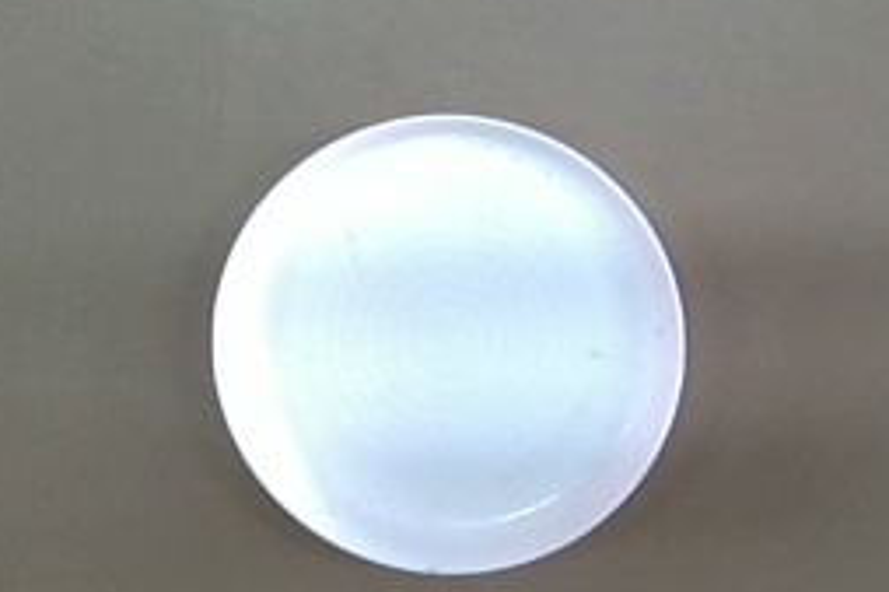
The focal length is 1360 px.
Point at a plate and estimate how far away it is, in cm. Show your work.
Location: (446, 345)
Endpoints: (215, 345), (684, 345)
Span in the image = 684 - 215 = 469 px
Real span ≈ 18.5 cm
Distance = focal length · real span / span in the image = 1360 · 18.5 / 469 = 53.6 cm
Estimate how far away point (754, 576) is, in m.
0.569
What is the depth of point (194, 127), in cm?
53.3
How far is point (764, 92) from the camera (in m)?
0.532
